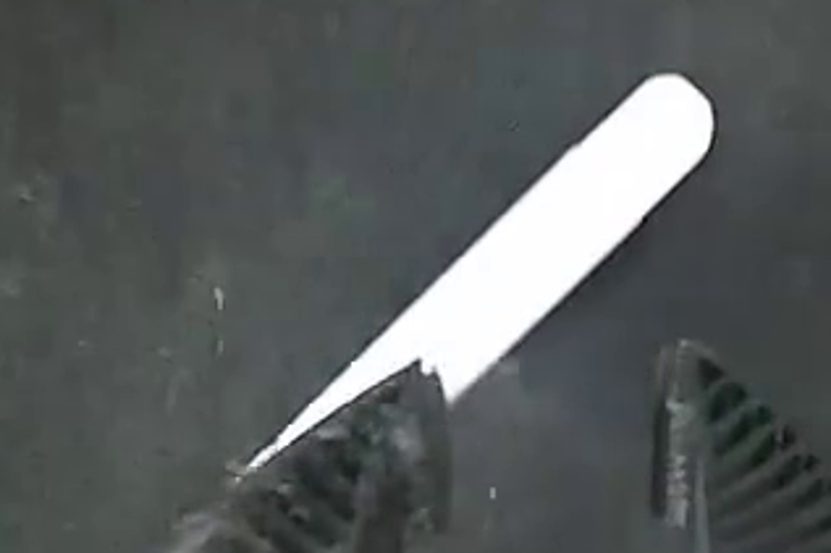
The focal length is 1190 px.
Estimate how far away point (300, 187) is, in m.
0.162
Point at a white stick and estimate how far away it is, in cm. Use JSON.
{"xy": [549, 231], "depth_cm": 16.7}
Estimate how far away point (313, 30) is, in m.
0.158
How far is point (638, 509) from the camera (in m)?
0.180
